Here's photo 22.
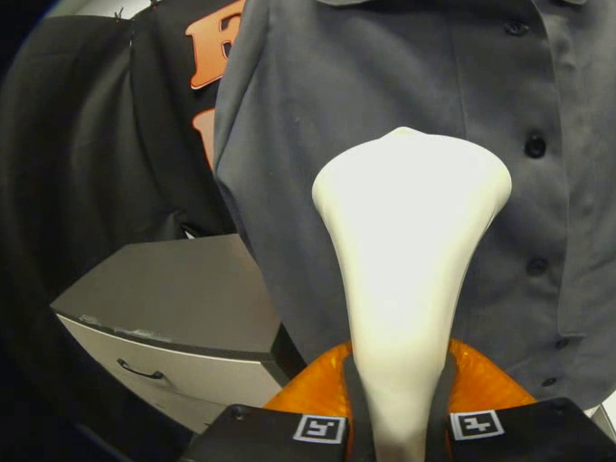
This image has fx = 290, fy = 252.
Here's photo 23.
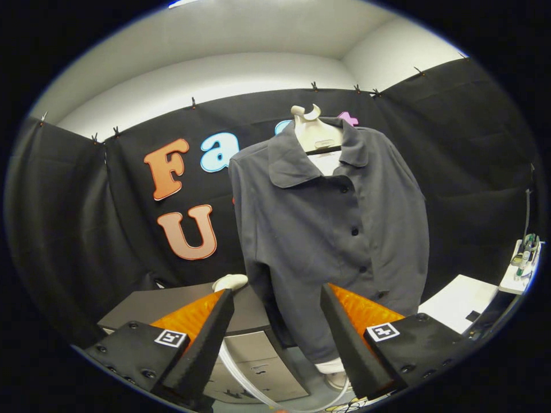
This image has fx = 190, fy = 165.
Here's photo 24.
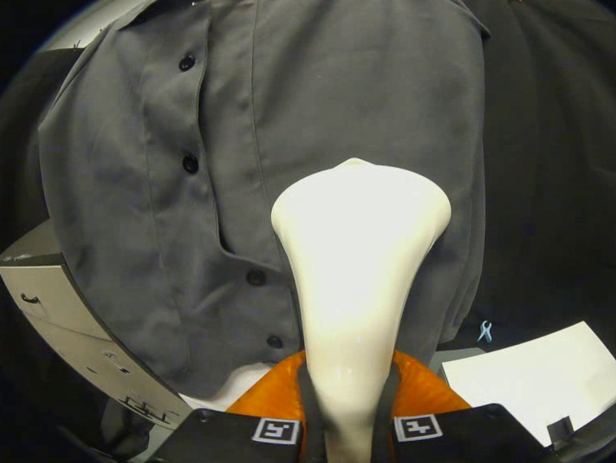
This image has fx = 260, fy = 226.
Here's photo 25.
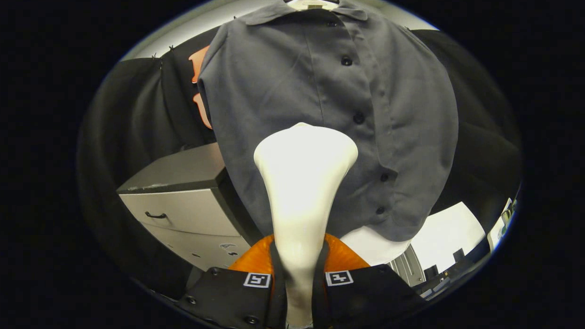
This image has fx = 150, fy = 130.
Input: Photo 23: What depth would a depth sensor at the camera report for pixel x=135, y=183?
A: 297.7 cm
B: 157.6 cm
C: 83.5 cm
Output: C
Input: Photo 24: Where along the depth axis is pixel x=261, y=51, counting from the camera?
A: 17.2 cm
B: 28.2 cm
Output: A
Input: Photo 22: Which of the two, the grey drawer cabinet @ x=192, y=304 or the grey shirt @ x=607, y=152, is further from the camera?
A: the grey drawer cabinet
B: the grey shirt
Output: A
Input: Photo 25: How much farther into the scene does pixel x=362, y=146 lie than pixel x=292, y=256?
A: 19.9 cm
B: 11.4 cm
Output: B
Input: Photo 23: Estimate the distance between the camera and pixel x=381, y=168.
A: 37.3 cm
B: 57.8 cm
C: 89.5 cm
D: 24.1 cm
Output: A
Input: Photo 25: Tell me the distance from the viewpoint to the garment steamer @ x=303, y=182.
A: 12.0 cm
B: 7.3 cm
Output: A
